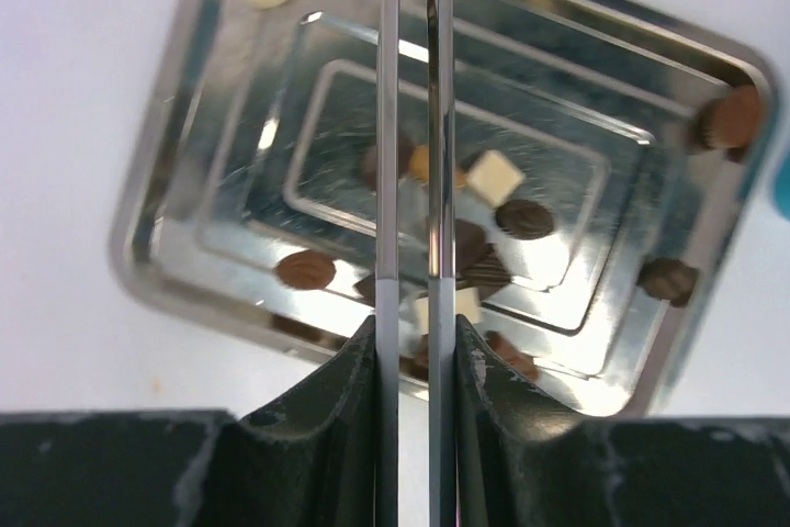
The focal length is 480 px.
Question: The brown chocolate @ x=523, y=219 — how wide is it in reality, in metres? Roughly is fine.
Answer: about 0.02 m

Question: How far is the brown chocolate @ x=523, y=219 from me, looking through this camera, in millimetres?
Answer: about 271 mm

